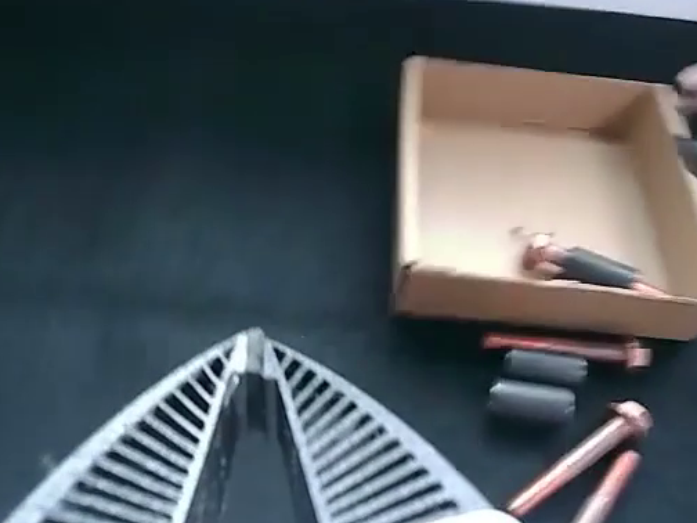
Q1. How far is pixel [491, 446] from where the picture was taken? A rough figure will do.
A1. 29 centimeters

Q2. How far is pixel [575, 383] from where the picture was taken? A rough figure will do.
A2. 31 centimeters

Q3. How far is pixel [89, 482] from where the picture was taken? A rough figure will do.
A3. 9 centimeters

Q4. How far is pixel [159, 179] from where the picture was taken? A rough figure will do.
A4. 43 centimeters

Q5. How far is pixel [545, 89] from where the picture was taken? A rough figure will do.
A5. 46 centimeters

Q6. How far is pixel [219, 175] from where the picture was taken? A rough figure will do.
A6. 43 centimeters

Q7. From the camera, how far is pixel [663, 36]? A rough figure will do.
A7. 59 centimeters

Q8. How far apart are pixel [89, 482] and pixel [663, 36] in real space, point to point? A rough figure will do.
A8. 65 centimeters

